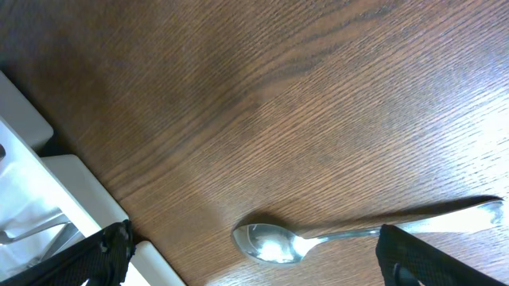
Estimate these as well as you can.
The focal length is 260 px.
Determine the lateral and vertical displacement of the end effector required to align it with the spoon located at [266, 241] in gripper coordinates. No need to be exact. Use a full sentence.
The alignment correction needed for the spoon located at [266, 241] in the gripper's frame is 11 millimetres right and 89 millimetres down.
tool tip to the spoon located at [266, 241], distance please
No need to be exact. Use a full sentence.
The straight-line distance between the gripper tips and the spoon located at [266, 241] is 123 millimetres.
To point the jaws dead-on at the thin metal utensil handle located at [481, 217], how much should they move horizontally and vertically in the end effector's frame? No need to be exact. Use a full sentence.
The in-plane displacement from the gripper axis to the thin metal utensil handle located at [481, 217] amounts to 146 millimetres right and 40 millimetres down.
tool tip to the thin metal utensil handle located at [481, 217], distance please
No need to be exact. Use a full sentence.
The straight-line distance between the gripper tips and the thin metal utensil handle located at [481, 217] is 162 millimetres.
